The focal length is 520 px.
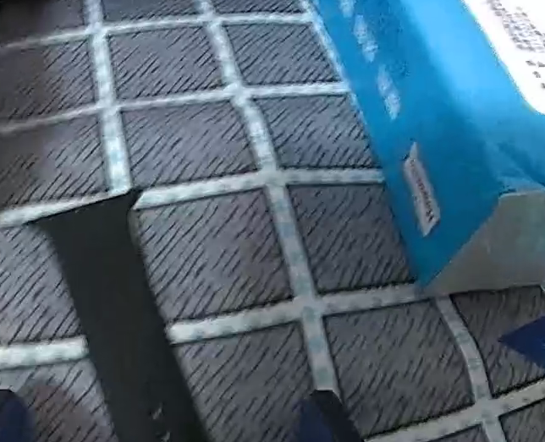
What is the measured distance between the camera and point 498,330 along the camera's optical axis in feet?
0.46

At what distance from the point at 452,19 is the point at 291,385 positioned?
3.93 inches

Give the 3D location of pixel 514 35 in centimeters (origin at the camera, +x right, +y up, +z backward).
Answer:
(6.7, 5.0, -12.2)

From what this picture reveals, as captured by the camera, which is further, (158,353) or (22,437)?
(158,353)

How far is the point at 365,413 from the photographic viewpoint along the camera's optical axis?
0.12 metres

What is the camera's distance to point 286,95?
0.17 m

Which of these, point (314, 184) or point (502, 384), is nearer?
point (502, 384)

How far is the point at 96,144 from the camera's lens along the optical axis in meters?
0.15

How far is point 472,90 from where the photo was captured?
11.0 centimetres

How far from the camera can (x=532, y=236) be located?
0.12 metres

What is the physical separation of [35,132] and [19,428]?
0.09 metres

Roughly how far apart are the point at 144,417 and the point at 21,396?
3.0 cm

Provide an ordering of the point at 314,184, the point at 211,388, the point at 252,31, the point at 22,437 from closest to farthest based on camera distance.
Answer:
the point at 22,437 → the point at 211,388 → the point at 314,184 → the point at 252,31

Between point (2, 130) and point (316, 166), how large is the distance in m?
0.10

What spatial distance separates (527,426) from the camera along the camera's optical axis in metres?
0.12

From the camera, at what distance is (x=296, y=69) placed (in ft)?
0.59

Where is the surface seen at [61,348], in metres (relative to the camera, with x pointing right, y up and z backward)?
(-0.050, -0.031, -0.114)

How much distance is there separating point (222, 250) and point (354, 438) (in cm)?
6.2

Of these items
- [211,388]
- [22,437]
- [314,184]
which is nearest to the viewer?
[22,437]

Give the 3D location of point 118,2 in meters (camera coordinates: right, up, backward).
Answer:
(-0.057, 0.087, -0.186)

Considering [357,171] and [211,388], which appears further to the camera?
[357,171]

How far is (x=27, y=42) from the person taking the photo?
168 mm

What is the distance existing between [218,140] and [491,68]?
0.270 feet
